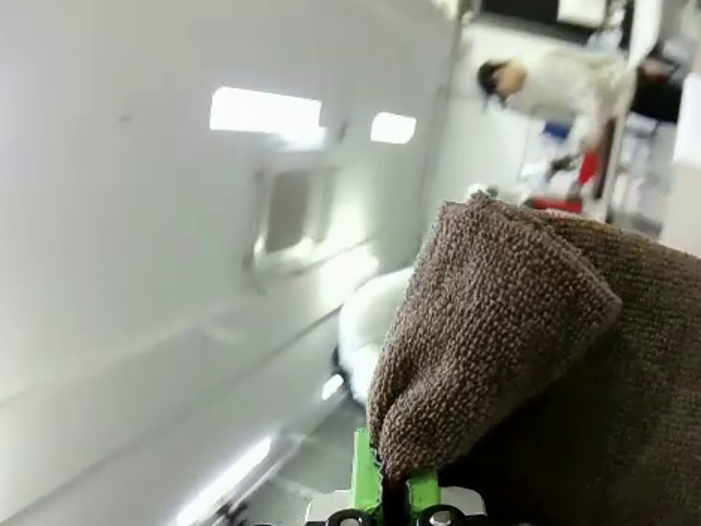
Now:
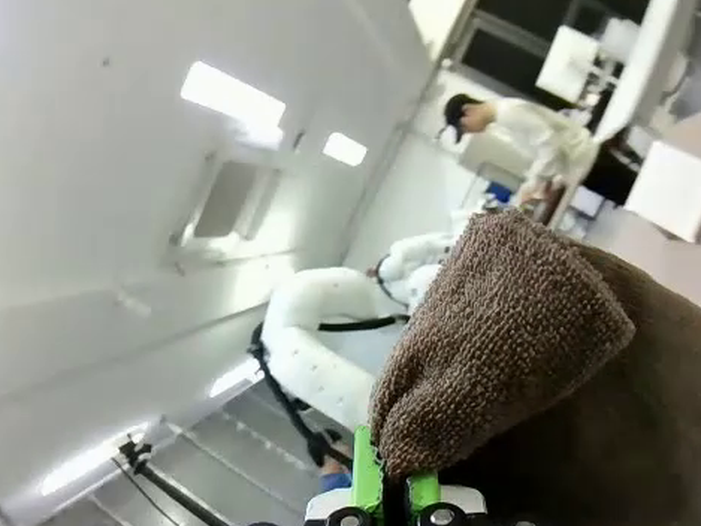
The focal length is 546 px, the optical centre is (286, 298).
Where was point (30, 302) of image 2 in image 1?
[119, 360]
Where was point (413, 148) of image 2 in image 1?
[459, 109]
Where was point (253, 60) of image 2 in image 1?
[274, 68]
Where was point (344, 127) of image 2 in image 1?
[386, 106]
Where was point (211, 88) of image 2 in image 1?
[239, 112]
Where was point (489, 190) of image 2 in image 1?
[546, 130]
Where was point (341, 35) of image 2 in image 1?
[355, 17]
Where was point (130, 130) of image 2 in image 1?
[172, 171]
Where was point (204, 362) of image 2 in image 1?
[306, 371]
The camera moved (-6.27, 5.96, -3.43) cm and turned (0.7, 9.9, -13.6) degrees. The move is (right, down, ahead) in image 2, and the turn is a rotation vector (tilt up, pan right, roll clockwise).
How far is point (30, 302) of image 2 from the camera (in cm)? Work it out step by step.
In image 1: (119, 360)
Lens distortion: too large to triangulate
Estimated depth ≈ 223.7 cm
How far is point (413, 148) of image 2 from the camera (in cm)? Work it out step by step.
In image 1: (459, 109)
Lens distortion: too large to triangulate
Estimated depth ≈ 537.2 cm
